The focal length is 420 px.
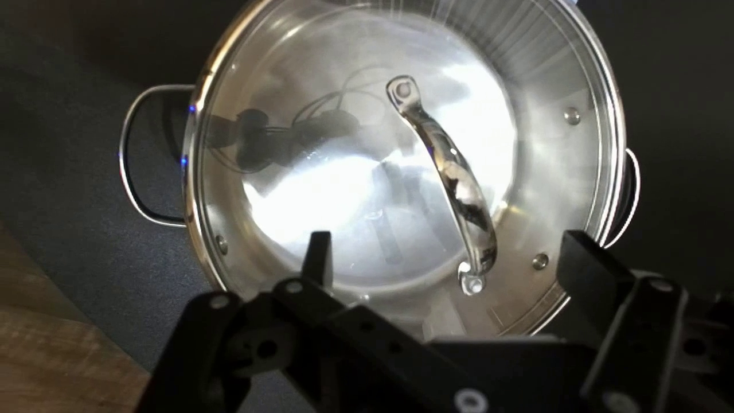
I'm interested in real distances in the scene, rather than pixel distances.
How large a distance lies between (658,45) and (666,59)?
1.5 centimetres

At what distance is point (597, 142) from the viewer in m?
0.264

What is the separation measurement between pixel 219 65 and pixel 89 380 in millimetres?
1277

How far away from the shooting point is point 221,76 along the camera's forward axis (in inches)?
8.10

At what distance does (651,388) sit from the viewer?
0.235 feet

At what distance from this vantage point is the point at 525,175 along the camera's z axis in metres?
0.353

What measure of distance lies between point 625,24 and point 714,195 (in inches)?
7.85

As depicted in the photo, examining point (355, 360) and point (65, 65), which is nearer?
point (355, 360)

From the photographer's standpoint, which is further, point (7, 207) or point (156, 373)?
point (7, 207)

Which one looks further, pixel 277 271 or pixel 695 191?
pixel 695 191

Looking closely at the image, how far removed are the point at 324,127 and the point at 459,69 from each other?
4.57 inches

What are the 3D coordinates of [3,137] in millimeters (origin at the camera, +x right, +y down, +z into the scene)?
(-252, -49, 290)

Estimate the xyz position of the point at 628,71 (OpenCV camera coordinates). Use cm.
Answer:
(22.8, -11.9, 37.0)

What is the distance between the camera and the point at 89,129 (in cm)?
29.9

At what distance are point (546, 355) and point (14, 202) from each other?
1.182ft

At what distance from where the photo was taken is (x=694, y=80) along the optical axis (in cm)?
38.4

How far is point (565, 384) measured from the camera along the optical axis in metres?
0.084

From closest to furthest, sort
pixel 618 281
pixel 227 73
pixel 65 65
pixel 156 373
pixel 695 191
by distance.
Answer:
pixel 156 373, pixel 618 281, pixel 227 73, pixel 65 65, pixel 695 191

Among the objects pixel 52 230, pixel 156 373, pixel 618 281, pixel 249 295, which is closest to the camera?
pixel 156 373

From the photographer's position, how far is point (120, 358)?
3.749ft

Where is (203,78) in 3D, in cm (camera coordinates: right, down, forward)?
(-7.9, -6.2, 20.2)

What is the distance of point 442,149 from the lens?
184 millimetres

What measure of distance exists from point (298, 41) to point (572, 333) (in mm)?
379
